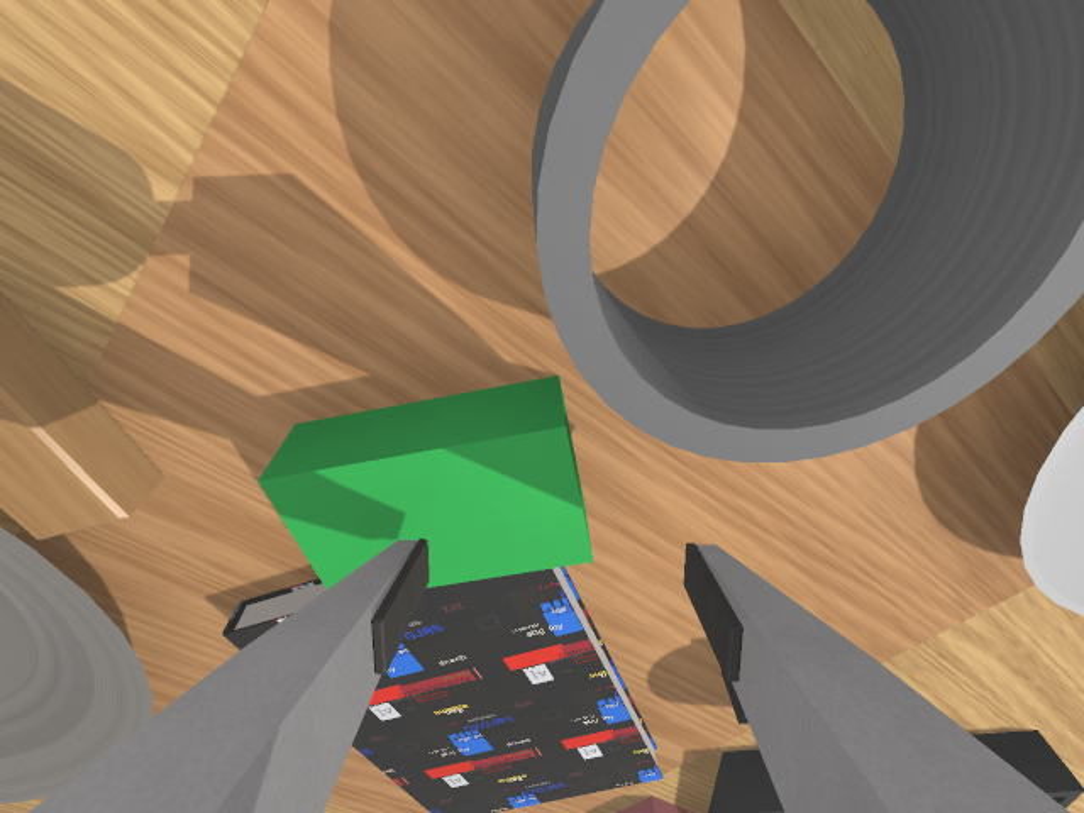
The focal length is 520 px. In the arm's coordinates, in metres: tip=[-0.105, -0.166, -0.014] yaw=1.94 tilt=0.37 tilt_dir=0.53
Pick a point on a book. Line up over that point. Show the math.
Book: at (492, 696)
Where the gripper would land: (553, 528)
Offset right in the image ≈ -0.024 m
Offset up in the image ≈ -0.103 m
Image right, in the arm's axes = (cos(yaw), sin(yaw)) = (cos(1.94), sin(1.94)) = (-0.361, 0.933)
Image up, in the arm's axes = (-sin(yaw), cos(yaw)) = (-0.933, -0.361)
Move = offset right × image right + offset up × image up = -0.024 × (-0.361, 0.933) + (-0.103) × (-0.933, -0.361) = (0.105, 0.015) m
Goal = tip + move = (-0.105, -0.166) + (0.105, 0.015) = (0.000, -0.151) m
Distance to move = √(0.105² + 0.015²) = 0.106 m
Lined up before the move (within 0.02 m)? 0.106 ≥ 0.02, so no
